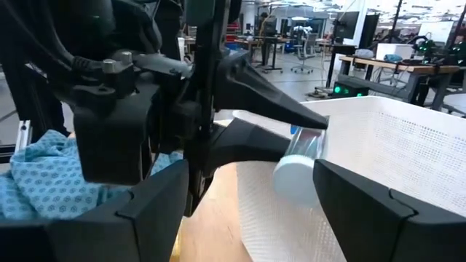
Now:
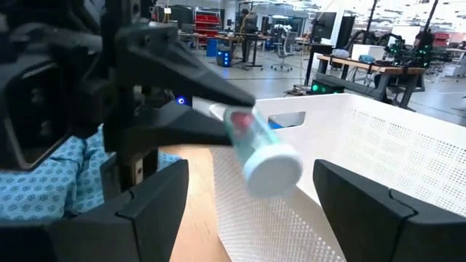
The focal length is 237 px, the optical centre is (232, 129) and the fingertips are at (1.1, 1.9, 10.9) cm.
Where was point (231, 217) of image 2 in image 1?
[255, 222]
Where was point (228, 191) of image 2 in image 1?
[252, 197]
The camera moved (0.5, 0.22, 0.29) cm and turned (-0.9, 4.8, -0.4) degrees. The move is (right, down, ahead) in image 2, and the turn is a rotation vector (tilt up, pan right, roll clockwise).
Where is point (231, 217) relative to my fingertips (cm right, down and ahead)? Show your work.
Same point in image 1: (255, 222)
Lens distortion: small
With the camera's turn undone = (255, 222) rotated by (0.9, -4.8, 0.4) degrees = (234, 217)
Disparity in x = 234 - 231 = 3 px, too small to triangulate
Depth ≈ 31.4 cm
Right of the camera = (x - centre x) · depth / focal length = (231 - 232) · 31.4 / 237 = -0.1 cm
Down from the camera = (y - centre y) · depth / focal length = (217 - 129) · 31.4 / 237 = 11.7 cm
Offset = (right, down, depth) - fingertips = (-0.1, 11.7, 31.4) - (1.1, 1.9, 10.9) = (-1.2, 9.8, 20.5) cm
Between the fingers? no
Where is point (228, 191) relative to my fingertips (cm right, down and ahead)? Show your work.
Same point in image 1: (252, 197)
Lens distortion: small
With the camera's turn undone = (252, 197) rotated by (0.9, -4.8, 0.4) degrees = (232, 193)
Disparity in x = 232 - 228 = 4 px, too small to triangulate
Depth ≈ 30.2 cm
Right of the camera = (x - centre x) · depth / focal length = (228 - 232) · 30.2 / 237 = -0.5 cm
Down from the camera = (y - centre y) · depth / focal length = (191 - 129) · 30.2 / 237 = 7.9 cm
Offset = (right, down, depth) - fingertips = (-0.5, 7.9, 30.2) - (1.1, 1.9, 10.9) = (-1.6, 6.0, 19.3) cm
Between the fingers? no
